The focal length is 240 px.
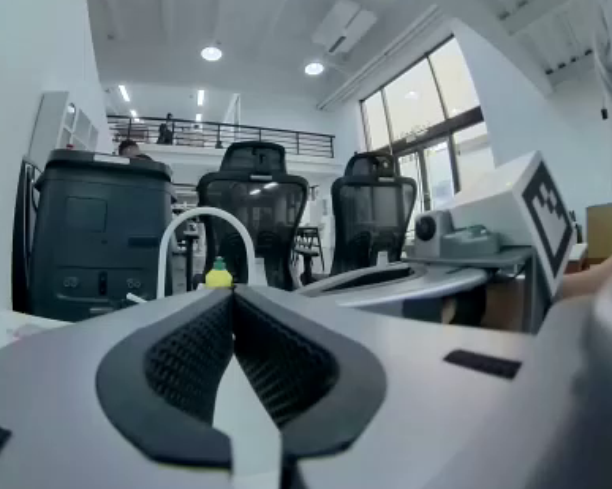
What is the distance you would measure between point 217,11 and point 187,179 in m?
3.710

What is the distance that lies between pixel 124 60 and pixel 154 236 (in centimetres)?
587.4

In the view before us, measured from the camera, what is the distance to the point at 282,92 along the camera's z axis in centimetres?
543.0

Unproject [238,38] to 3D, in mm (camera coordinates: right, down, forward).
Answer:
(-1167, -4226, 3604)

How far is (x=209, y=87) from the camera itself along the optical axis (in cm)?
457.9

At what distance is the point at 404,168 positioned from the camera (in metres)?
4.830

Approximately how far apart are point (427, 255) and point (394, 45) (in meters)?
5.346

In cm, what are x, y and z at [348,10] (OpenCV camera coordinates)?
(113.6, -412.5, 317.9)

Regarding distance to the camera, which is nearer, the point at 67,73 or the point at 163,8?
the point at 67,73

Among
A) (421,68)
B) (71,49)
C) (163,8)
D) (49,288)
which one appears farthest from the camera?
(421,68)

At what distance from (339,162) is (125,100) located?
5.914m

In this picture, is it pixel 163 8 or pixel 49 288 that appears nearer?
pixel 49 288

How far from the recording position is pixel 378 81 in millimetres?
4693

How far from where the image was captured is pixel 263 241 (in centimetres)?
105.3

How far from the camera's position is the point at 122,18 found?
7.538ft

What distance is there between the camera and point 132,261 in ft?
2.326

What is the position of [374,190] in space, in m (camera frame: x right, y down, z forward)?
(0.318, -0.235, 1.109)

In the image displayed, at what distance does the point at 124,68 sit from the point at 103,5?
5.510 ft

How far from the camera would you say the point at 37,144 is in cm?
92.4

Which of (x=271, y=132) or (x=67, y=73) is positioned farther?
(x=271, y=132)

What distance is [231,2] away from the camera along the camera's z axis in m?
2.738

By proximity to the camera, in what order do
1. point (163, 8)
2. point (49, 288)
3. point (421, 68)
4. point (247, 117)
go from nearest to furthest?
point (49, 288) → point (163, 8) → point (421, 68) → point (247, 117)

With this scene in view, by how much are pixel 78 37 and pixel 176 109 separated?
4.058 meters
